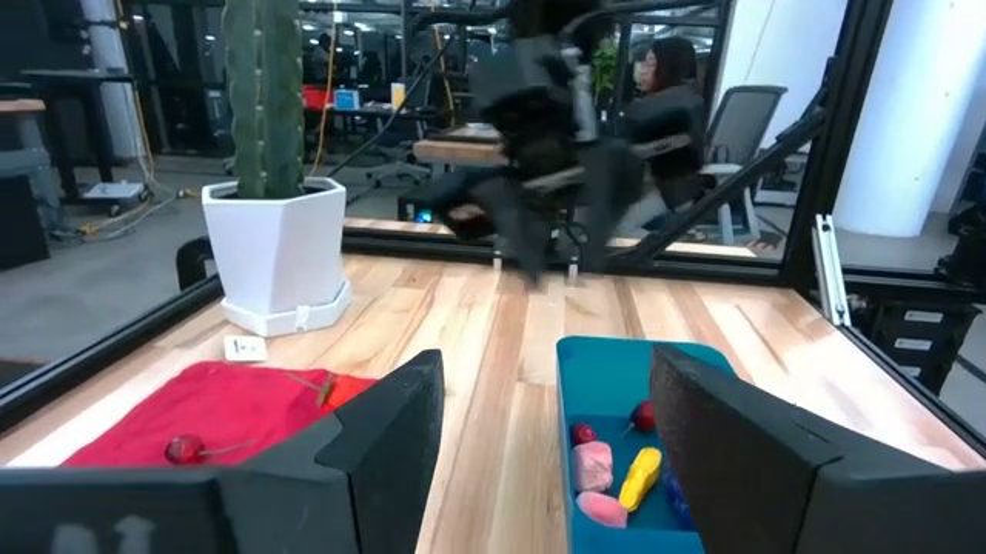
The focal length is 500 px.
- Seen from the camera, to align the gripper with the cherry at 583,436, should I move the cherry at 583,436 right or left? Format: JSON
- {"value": "left"}
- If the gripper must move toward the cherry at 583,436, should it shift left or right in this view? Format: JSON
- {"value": "right"}
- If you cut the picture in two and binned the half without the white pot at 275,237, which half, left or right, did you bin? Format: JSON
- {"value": "right"}
